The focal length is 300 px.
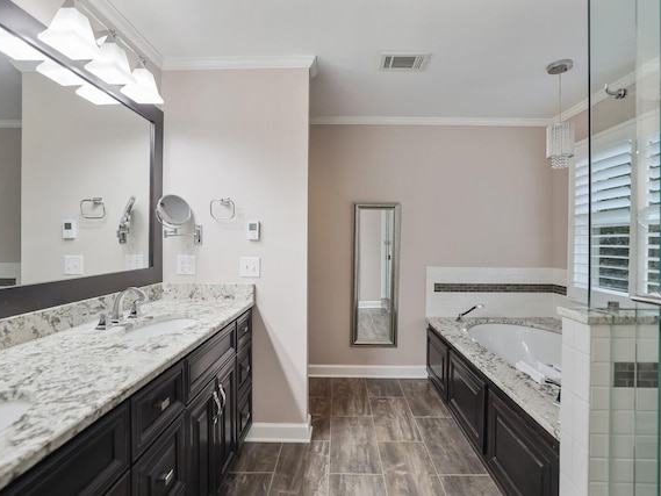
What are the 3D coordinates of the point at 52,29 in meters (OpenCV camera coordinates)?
(-1.16, -0.91, 1.31)

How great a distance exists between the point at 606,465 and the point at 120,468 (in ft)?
5.19

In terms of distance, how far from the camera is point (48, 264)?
1393mm

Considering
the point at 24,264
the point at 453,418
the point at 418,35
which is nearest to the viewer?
the point at 24,264

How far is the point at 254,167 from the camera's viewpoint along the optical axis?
2087 millimetres

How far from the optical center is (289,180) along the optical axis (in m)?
2.08

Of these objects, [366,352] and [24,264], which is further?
[366,352]

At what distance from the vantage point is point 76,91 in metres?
1.53

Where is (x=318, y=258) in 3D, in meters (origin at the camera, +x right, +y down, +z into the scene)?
(-0.11, 0.10, 3.08)

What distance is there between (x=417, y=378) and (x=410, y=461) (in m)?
1.21

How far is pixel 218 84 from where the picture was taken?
83.9 inches

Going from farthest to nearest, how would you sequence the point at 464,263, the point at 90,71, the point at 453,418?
the point at 464,263, the point at 453,418, the point at 90,71

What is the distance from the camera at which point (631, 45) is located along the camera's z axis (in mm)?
1144

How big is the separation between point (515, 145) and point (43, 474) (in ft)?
12.2

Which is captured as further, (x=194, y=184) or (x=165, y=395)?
(x=194, y=184)

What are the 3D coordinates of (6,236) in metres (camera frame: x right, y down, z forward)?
(-1.26, -0.05, 1.22)

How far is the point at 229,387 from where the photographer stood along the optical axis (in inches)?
66.7

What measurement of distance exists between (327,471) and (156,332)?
4.17 ft

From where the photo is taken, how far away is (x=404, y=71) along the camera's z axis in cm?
220

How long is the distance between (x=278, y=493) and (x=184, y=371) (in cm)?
99

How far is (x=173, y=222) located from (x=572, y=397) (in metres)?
2.27

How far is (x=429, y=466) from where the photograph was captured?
184cm

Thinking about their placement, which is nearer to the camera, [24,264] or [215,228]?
[24,264]
